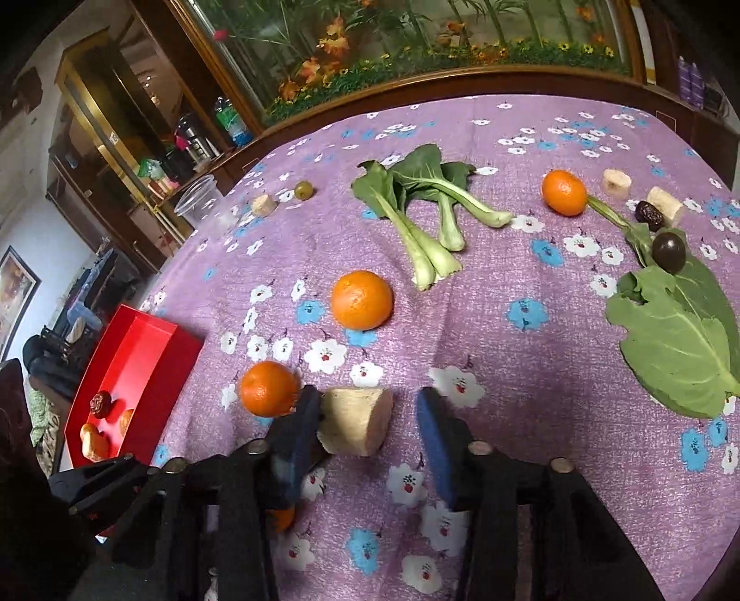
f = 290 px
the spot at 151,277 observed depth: 2.873 m.
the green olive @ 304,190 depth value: 0.311 m.
